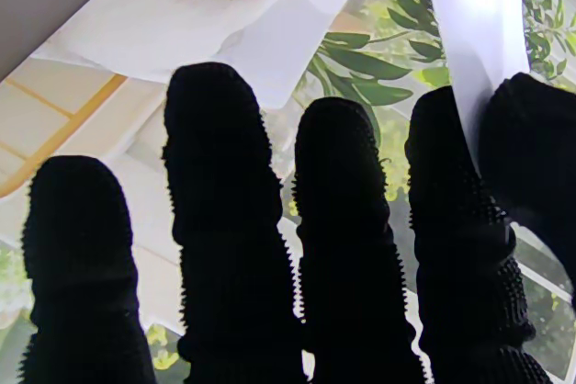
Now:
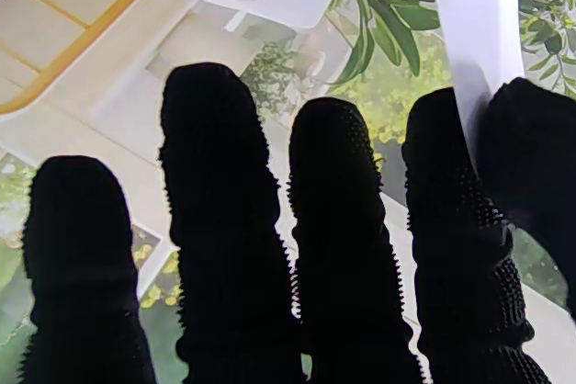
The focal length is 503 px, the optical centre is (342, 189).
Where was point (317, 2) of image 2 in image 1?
[285, 84]
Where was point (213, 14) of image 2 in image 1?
hidden
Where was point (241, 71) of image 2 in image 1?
hidden
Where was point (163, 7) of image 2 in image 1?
[142, 96]
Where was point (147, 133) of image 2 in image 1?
hidden
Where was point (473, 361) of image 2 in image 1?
on the gripper
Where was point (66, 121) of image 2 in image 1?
hidden
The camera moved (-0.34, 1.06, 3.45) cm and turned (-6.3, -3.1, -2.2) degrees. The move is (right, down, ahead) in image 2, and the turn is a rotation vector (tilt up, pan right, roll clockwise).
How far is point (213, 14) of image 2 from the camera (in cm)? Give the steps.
Same point in image 1: hidden, so can't triangulate
Estimated depth ≈ 45.2 cm
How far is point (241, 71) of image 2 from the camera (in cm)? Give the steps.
Same point in image 1: hidden, so can't triangulate
Estimated depth ≈ 44.9 cm
